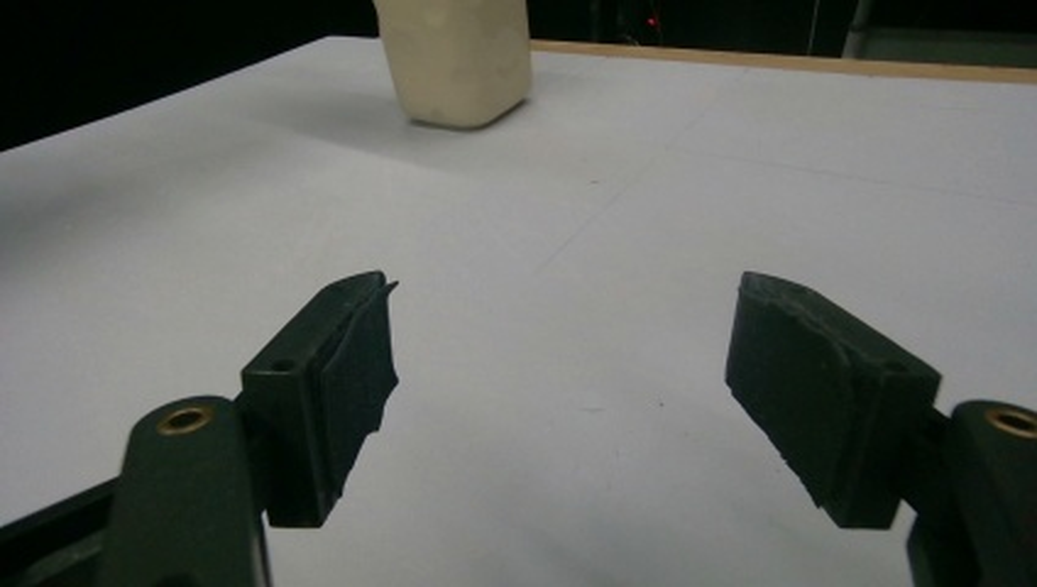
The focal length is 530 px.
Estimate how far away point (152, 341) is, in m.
0.226
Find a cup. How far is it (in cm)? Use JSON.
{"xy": [458, 59], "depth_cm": 32.7}
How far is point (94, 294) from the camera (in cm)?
26.1
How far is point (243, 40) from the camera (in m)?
0.789
